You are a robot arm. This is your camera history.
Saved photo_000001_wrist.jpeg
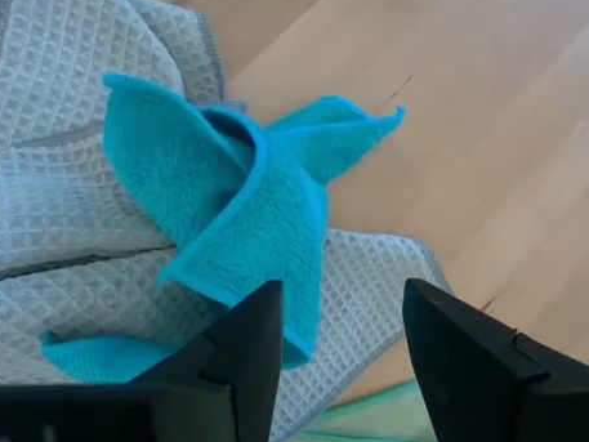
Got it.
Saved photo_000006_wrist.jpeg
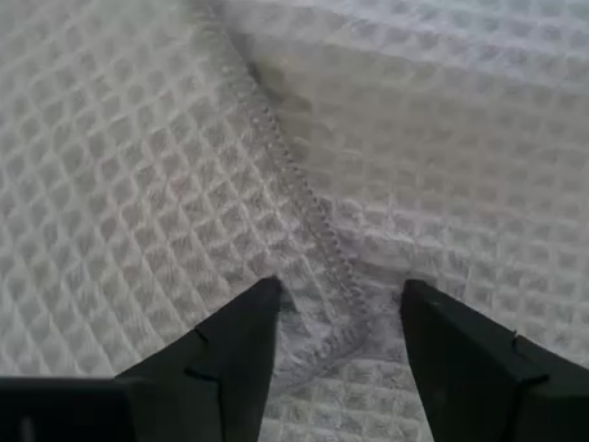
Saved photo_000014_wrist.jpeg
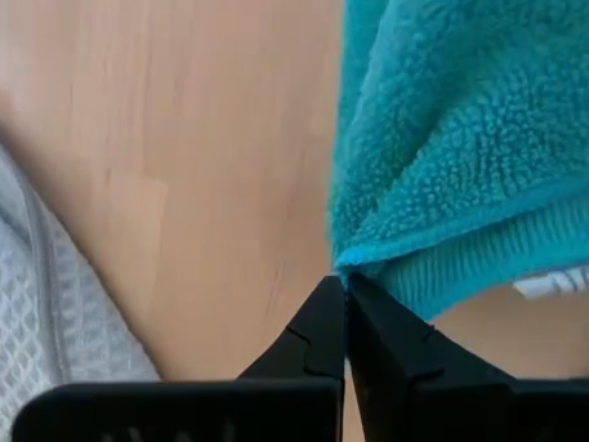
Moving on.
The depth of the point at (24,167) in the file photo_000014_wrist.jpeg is one hundred seventy-four millimetres.
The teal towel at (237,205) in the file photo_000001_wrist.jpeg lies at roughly one hundred fifty-five millimetres from the camera.
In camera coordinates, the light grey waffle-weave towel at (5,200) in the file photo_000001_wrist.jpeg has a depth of one hundred ninety millimetres.
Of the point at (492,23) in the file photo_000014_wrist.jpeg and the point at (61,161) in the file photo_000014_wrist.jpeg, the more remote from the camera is the point at (61,161) in the file photo_000014_wrist.jpeg.
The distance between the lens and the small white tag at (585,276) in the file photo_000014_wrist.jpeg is one hundred fifteen millimetres.
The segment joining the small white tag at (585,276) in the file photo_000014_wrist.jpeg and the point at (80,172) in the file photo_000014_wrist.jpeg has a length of one hundred seventy-eight millimetres.
